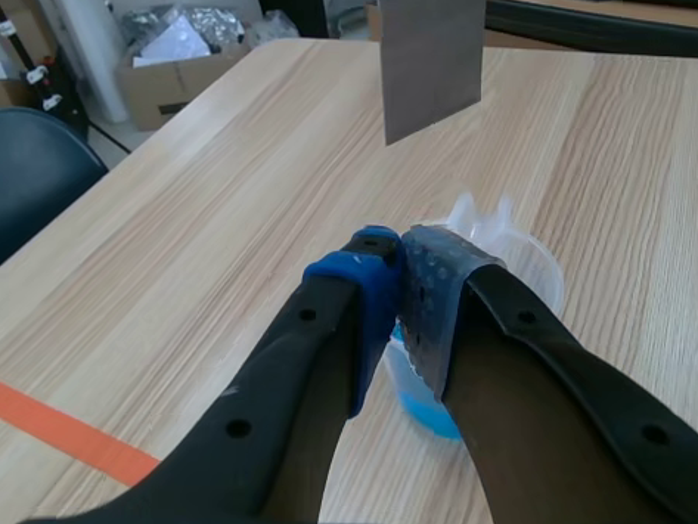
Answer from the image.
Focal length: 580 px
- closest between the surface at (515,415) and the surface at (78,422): the surface at (515,415)
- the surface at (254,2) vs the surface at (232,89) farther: the surface at (254,2)
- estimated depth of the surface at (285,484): 6.8 centimeters
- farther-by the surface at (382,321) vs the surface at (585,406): 4.6 centimeters
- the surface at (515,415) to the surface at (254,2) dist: 252.2 centimeters
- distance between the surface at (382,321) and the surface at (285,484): 5.5 centimeters
